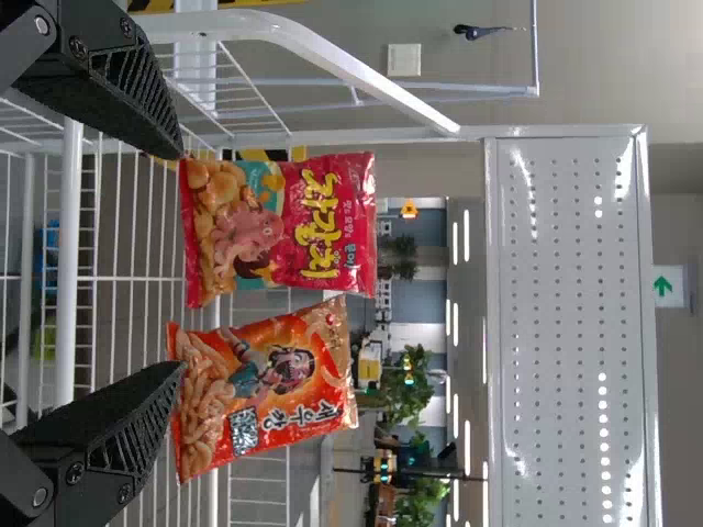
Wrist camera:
Give the depth of pixel <673, 195> relative to the camera. A rough figure will do. 217 centimeters
Which has the larger depth value, pixel <700, 258> or pixel <660, 31>? pixel <700, 258>
How far from pixel <190, 453> is pixel <673, 195>? A rough figure will do. 255 centimeters
